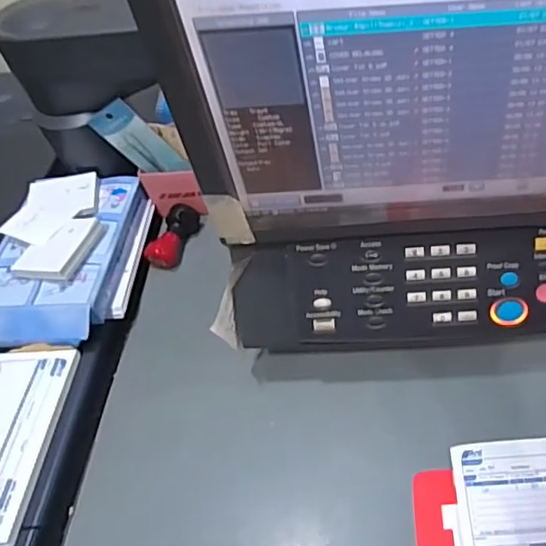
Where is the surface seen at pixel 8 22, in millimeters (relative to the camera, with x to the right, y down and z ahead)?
(-265, -263, 587)

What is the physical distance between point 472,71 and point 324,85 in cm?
9.6

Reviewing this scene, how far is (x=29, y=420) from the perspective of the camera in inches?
22.48

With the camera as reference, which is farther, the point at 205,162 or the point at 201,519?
the point at 201,519

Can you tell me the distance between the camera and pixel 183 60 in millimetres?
334

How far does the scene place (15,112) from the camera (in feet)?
2.949

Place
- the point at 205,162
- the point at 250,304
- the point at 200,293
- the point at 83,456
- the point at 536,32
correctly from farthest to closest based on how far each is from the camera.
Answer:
the point at 200,293 > the point at 83,456 > the point at 250,304 > the point at 205,162 > the point at 536,32

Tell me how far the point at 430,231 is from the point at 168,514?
336mm

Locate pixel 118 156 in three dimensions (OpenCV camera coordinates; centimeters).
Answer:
(-17.5, -14.5, 67.4)

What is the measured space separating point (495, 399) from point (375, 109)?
323 millimetres

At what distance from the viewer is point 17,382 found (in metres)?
0.596

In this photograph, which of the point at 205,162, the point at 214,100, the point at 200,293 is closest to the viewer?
the point at 214,100

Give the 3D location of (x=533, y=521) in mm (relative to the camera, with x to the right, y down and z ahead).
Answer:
(218, 202, 445)

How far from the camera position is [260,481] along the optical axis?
54.0 cm

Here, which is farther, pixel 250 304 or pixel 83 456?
pixel 83 456

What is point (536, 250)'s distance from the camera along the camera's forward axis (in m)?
0.428

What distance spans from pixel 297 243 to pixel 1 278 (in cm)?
33.8

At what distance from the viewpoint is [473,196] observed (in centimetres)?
39.7

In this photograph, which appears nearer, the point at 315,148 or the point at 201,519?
the point at 315,148

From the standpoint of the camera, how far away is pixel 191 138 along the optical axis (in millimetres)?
381

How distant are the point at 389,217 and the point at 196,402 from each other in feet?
0.909

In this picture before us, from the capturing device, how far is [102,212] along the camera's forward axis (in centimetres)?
65.6

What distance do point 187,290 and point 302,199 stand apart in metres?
0.261
